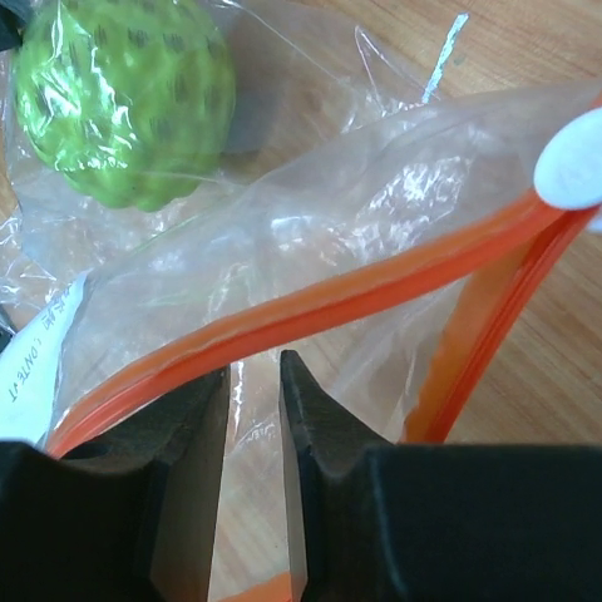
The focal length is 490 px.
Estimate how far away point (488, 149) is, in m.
0.14
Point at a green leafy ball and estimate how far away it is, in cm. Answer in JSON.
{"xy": [126, 87], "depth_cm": 15.0}
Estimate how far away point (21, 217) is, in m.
0.32
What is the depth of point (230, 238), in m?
0.21
